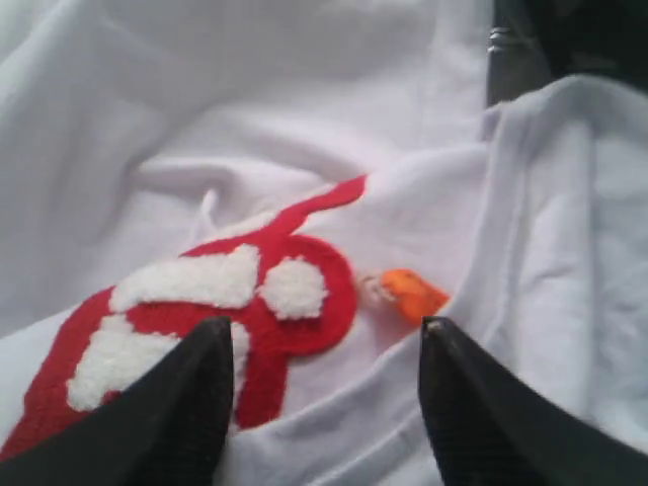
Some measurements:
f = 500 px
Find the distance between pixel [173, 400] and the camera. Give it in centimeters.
Roughly 8.0 centimeters.

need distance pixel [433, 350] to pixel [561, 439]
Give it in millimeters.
The distance is about 37 millimeters.

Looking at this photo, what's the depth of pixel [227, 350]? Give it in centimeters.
The camera is 11.1 centimeters from pixel [227, 350].

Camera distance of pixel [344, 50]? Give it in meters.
About 0.234 meters from the camera.

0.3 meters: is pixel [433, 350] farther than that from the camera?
No

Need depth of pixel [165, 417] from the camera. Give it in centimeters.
It's about 7.5 centimeters away.

